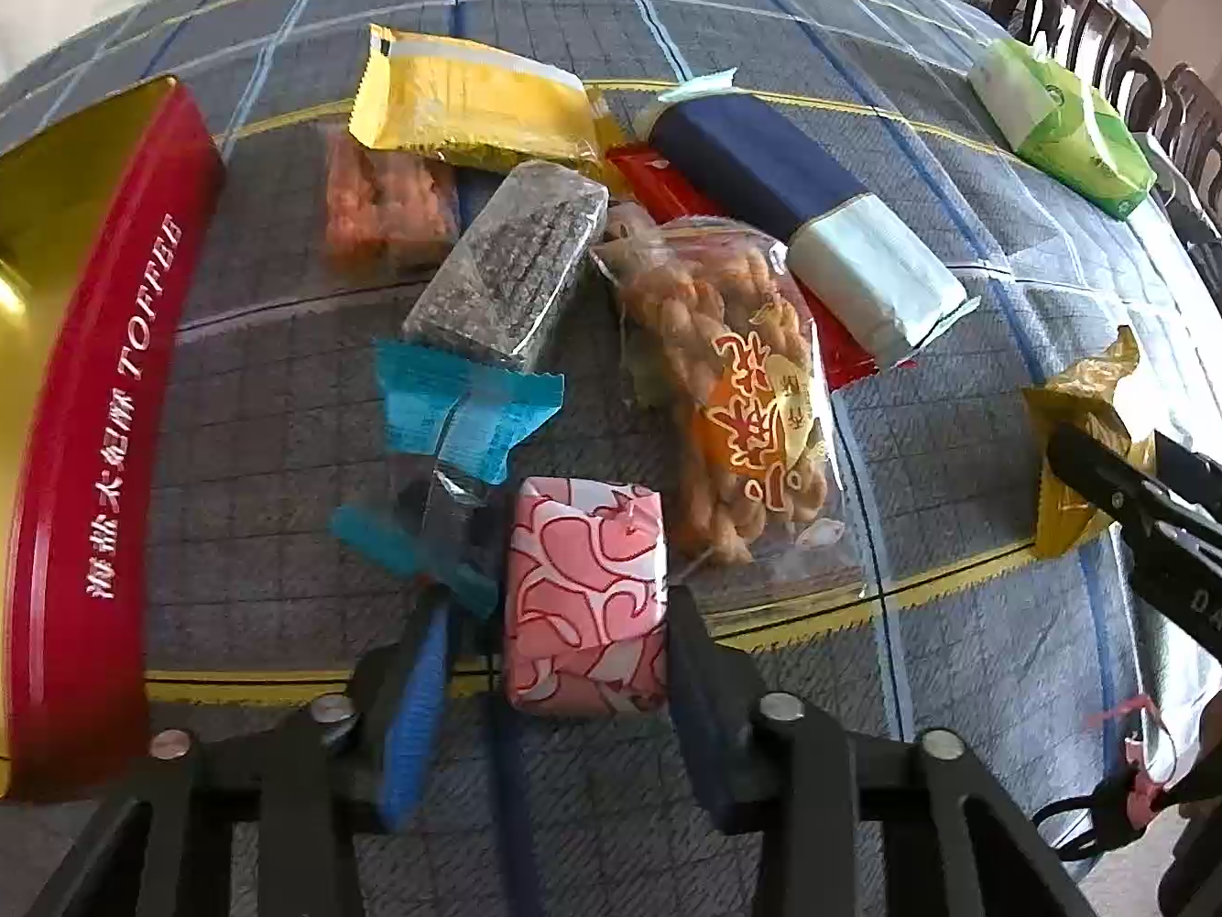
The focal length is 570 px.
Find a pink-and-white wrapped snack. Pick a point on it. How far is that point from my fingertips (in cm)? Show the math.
Where the fingertips would meet: pixel (557, 603), depth ≈ 13.1 cm
Pink-and-white wrapped snack: pixel (586, 594), depth ≈ 10.4 cm
Forward = object depth − fingertip depth = 10.4 − 13.1 = -2.7 cm
Right of the fingertips ≈ 0.6 cm
Down from the fingertips ≈ -0.9 cm
Distance = √(forward² + right² + down²) = √((-2.7)² + 0.6² + (-0.9)²) = 2.9 cm
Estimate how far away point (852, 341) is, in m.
0.140
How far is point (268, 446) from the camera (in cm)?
13.8
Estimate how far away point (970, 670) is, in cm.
12.3
